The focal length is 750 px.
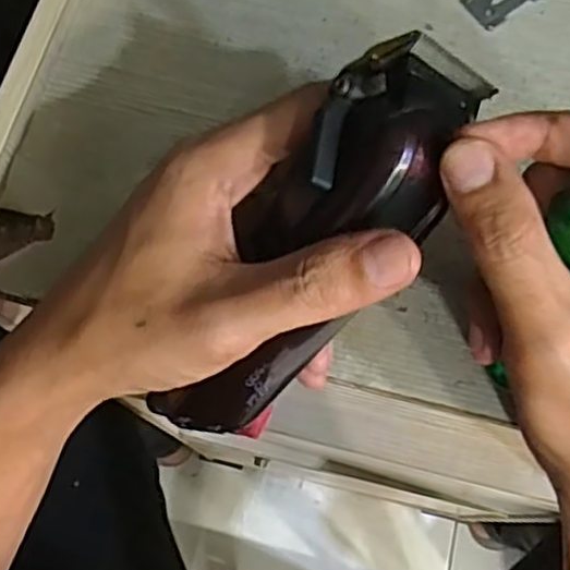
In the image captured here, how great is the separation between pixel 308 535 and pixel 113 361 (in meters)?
0.946

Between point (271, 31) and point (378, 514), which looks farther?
point (378, 514)

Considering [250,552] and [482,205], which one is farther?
[250,552]

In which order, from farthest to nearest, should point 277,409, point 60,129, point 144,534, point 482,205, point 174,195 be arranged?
point 144,534, point 277,409, point 60,129, point 174,195, point 482,205

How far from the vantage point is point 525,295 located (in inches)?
8.74

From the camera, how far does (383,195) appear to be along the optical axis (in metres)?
0.235

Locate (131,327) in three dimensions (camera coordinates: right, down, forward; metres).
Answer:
(-0.050, 0.014, 0.246)

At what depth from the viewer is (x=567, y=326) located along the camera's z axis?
22.4 cm

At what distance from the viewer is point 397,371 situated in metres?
0.307

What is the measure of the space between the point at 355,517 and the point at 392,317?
0.887 meters

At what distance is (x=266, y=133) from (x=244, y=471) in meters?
0.957

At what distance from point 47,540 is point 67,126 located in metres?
0.375

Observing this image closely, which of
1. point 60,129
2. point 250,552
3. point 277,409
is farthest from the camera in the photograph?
point 250,552

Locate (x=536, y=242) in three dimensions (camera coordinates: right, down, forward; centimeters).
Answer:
(7.5, -1.3, 22.1)

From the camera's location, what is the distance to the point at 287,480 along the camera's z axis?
45.21 inches

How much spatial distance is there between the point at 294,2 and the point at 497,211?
188 millimetres

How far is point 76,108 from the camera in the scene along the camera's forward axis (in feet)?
1.132

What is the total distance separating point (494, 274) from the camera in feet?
0.737

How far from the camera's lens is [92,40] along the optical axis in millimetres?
353

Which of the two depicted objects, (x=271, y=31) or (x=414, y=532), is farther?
(x=414, y=532)

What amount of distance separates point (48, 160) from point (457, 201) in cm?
19.5

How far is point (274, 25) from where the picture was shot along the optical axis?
0.356 meters

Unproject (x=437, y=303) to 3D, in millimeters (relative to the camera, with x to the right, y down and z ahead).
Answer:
(64, 8, 313)
